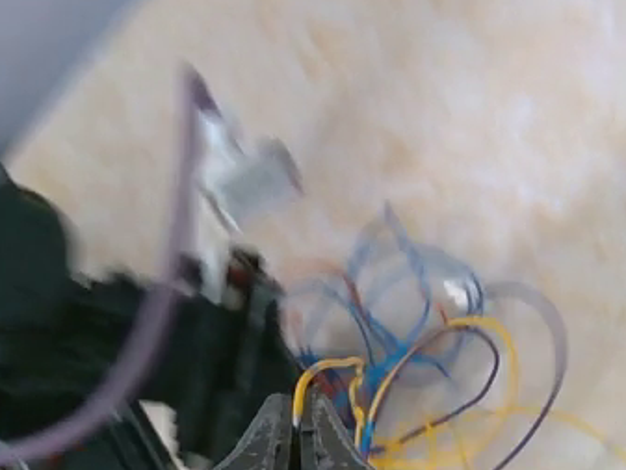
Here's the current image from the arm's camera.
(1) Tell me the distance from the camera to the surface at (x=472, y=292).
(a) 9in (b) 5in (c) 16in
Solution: c
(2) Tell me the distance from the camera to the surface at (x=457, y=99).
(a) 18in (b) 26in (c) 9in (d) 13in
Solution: a
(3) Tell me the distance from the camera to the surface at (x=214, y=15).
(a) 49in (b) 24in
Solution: b
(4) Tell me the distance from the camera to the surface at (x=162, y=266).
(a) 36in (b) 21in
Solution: b
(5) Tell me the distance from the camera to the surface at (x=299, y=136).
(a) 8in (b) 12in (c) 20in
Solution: c
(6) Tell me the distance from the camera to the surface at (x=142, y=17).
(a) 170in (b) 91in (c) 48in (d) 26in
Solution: d
